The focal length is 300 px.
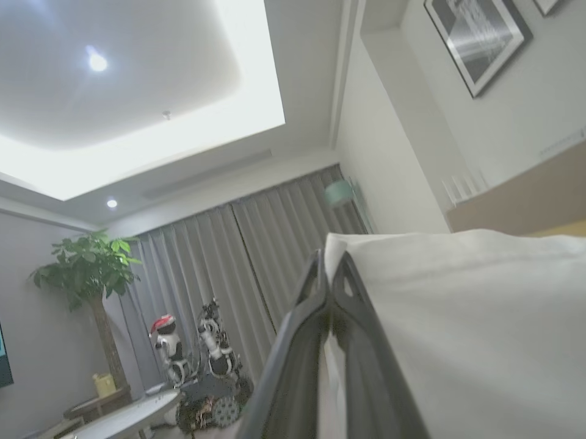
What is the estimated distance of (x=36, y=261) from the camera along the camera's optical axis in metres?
2.673

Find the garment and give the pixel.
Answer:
(517, 330)

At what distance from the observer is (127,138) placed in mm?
2723

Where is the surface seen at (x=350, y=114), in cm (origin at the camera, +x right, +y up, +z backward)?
(51.6, 93.8, -266.4)

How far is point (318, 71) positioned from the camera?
249.2 centimetres

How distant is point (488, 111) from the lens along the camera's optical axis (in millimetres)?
1400

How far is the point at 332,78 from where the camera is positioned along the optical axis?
2.619 metres

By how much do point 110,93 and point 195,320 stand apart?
7.651 ft

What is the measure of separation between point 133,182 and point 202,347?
5.735ft

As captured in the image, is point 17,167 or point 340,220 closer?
point 17,167

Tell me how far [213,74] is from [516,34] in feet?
6.509

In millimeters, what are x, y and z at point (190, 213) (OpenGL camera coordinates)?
(-1184, 70, -3658)

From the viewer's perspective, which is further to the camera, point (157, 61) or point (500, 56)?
point (157, 61)

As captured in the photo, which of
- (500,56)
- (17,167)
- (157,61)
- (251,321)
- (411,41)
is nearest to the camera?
(500,56)

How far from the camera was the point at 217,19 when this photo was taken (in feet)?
6.476

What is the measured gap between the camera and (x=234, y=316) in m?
3.400

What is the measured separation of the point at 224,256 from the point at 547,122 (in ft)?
10.430

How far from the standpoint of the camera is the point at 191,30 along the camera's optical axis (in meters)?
1.995
